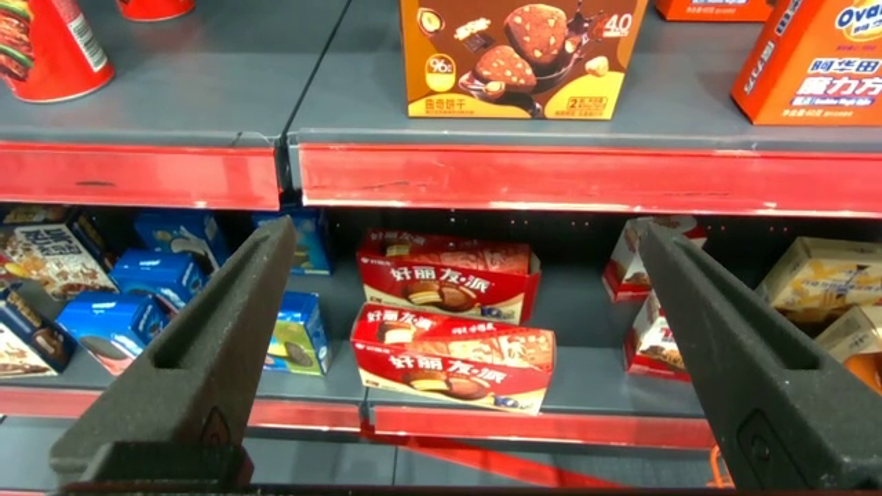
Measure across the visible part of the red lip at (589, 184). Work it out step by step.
True span ≈ 4.1 cm
Edges: (589, 211), (591, 149)
Span in pixels = √((591 − 589)² + (211 − 149)²) = 62 px
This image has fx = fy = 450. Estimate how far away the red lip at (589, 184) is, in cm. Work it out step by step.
Depth = focal length × true span / span in pixels = 450 × 4.1 / 62 = 29.8 cm
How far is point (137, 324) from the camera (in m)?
0.509
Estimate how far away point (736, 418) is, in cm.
8.5
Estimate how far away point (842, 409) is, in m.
0.069
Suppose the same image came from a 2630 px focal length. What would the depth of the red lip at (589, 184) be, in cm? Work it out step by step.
Depth = focal length × true span / span in pixels = 2630 × 4.1 / 62 = 173.9 cm
